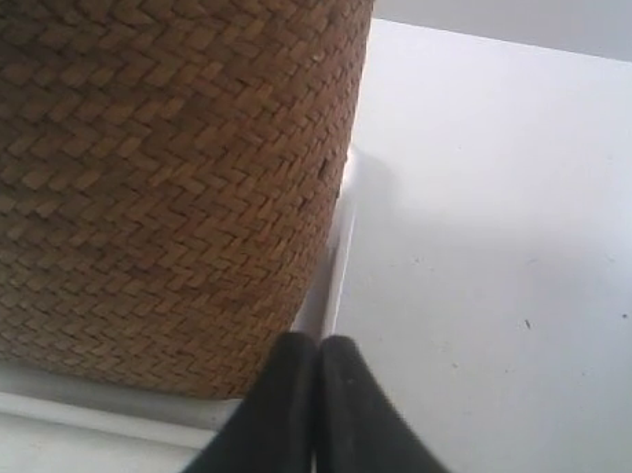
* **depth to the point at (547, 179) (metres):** 0.49
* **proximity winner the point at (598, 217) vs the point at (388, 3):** point at (598, 217)
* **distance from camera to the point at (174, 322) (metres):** 0.26
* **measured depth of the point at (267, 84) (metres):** 0.20
